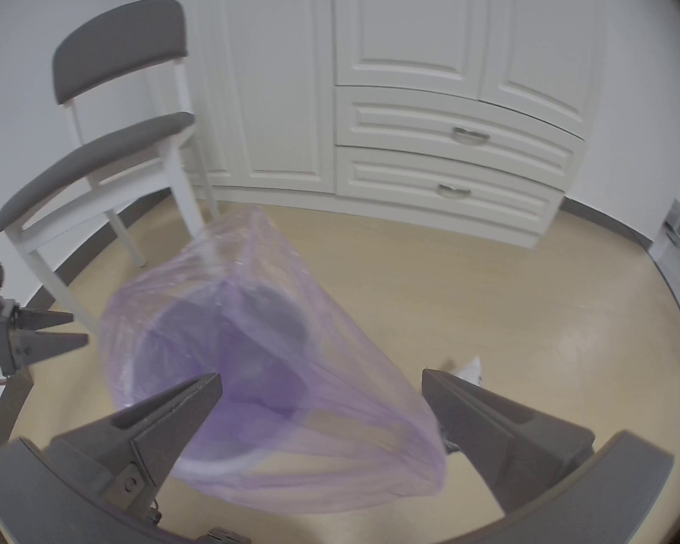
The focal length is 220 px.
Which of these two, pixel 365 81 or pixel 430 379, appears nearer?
pixel 430 379

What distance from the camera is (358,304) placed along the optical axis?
21.31 inches

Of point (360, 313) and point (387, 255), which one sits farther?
point (387, 255)

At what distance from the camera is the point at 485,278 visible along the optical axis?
60.8 cm

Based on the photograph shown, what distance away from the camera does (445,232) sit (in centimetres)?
76.4

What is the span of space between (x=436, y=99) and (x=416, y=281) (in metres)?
0.502

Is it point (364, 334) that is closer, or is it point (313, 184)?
point (364, 334)

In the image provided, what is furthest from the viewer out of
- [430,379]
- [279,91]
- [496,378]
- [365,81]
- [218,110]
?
[218,110]

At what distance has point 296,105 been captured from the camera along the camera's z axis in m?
0.563

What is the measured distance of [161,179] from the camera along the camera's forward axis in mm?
236

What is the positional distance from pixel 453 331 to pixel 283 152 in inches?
29.67

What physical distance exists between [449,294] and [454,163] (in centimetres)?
38.8

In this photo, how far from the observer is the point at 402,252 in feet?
2.238

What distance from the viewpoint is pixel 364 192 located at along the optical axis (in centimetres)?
74.1

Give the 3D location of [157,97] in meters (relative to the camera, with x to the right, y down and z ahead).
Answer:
(-0.742, -0.729, 0.557)

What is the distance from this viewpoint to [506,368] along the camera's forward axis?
1.358ft

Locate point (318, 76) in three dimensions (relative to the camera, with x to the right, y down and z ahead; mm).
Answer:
(-50, -556, 492)

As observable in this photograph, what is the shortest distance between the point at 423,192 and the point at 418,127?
0.211 meters

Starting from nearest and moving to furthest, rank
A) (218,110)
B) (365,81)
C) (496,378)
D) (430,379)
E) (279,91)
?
(430,379) → (496,378) → (365,81) → (279,91) → (218,110)

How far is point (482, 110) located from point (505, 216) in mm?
361

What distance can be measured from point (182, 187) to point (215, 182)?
28.26 inches

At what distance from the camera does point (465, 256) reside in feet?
2.223

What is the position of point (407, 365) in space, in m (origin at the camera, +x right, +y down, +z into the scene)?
(0.143, 0.194, 0.432)
